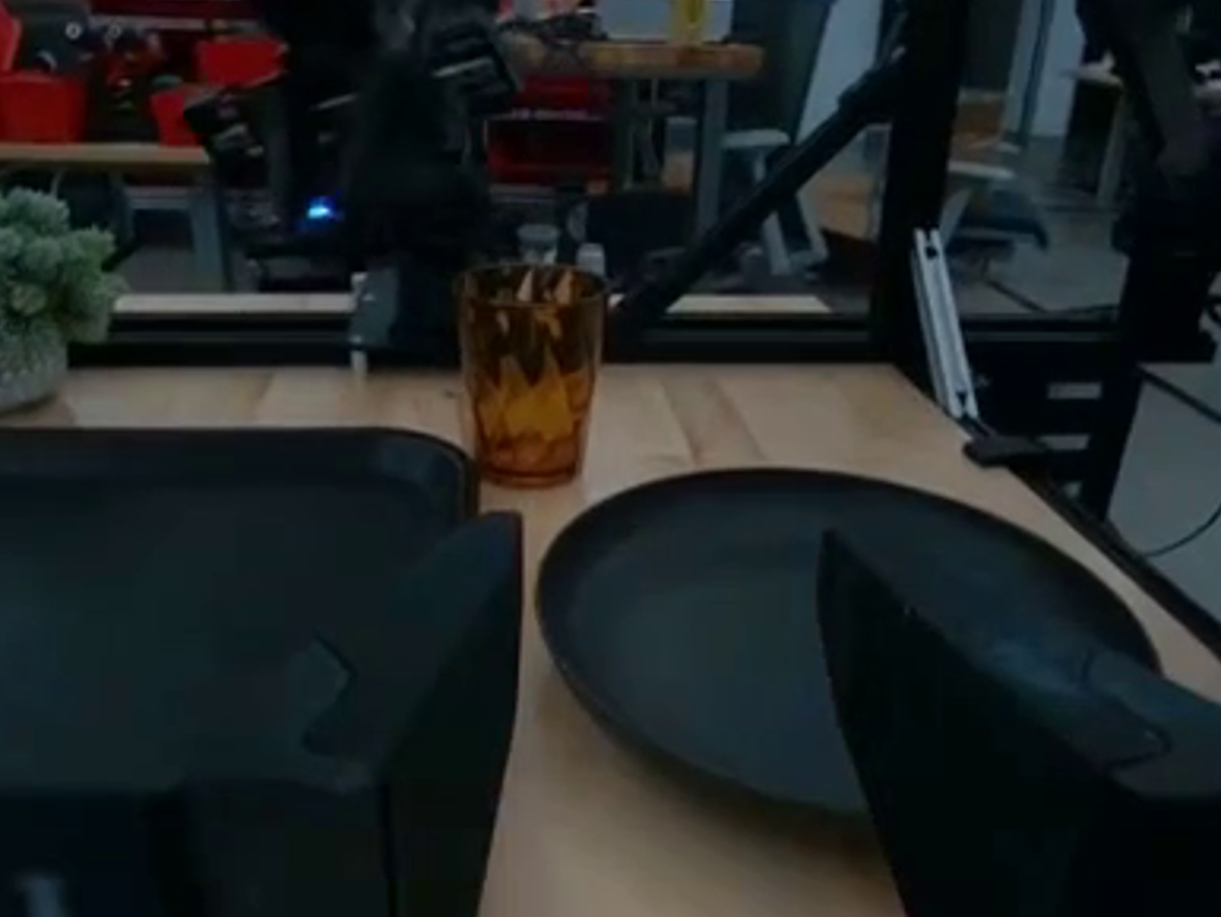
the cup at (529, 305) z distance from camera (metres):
0.545
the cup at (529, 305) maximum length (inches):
5.1
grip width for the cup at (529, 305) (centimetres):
7.4
